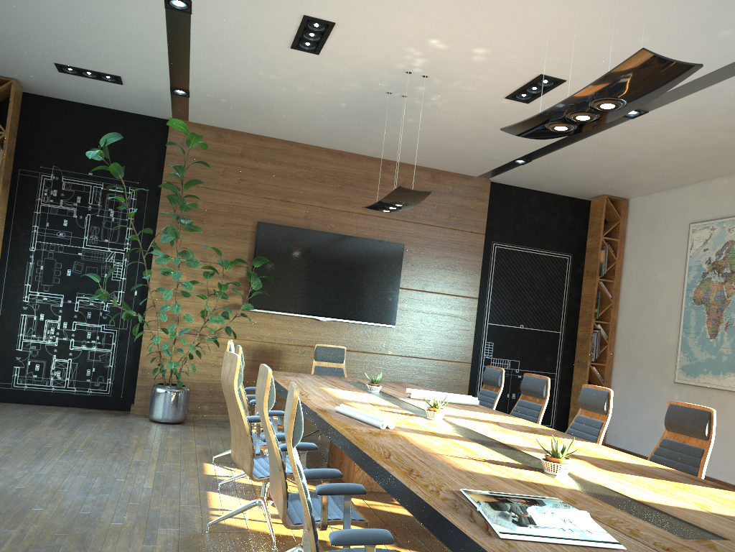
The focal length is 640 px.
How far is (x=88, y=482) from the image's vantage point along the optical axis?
4721mm

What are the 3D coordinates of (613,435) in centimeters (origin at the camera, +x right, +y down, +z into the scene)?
(355, 187, 917)

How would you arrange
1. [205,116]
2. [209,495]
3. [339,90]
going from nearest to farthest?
1. [209,495]
2. [339,90]
3. [205,116]

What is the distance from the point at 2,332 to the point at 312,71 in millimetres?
4837

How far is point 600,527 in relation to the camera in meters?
2.07

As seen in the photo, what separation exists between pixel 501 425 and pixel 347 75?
355cm

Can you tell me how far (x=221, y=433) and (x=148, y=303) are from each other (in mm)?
1959

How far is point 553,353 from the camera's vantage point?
9.62 meters

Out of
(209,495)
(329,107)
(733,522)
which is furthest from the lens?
(329,107)

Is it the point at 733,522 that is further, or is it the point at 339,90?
the point at 339,90

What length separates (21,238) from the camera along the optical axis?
761 centimetres

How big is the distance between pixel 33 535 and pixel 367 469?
6.86 ft

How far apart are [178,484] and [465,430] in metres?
2.34

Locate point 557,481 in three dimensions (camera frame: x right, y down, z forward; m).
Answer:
(0.84, 0.78, 2.82)

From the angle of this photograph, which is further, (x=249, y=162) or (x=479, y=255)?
(x=479, y=255)

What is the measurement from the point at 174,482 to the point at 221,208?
4.14 metres

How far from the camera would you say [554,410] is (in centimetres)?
962

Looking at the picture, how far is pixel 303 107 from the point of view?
7032 millimetres

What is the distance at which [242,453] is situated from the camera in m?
4.00

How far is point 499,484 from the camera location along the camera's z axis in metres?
2.61

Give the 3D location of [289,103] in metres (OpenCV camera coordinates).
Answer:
(-0.85, -2.21, 6.97)

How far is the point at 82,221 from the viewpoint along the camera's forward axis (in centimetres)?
780

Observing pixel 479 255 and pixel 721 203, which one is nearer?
pixel 721 203
